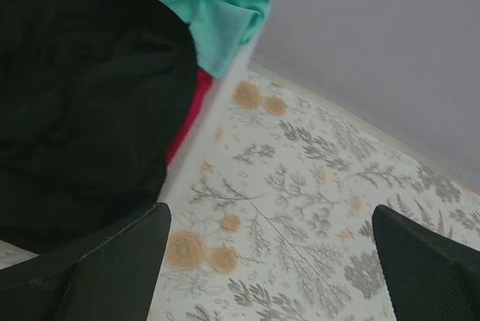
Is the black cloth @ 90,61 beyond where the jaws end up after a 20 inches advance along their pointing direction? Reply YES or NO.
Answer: NO.
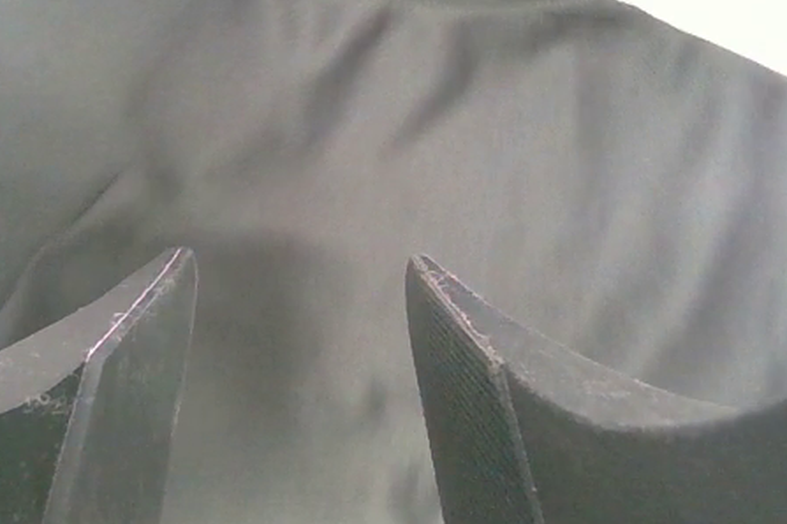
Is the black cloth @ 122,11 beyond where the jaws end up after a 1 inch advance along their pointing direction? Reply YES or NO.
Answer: YES.
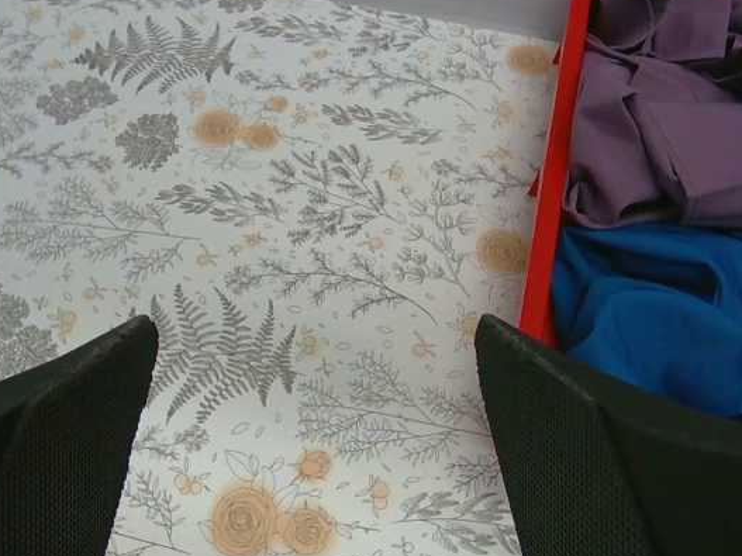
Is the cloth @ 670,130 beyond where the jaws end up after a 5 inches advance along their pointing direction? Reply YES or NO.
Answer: YES.
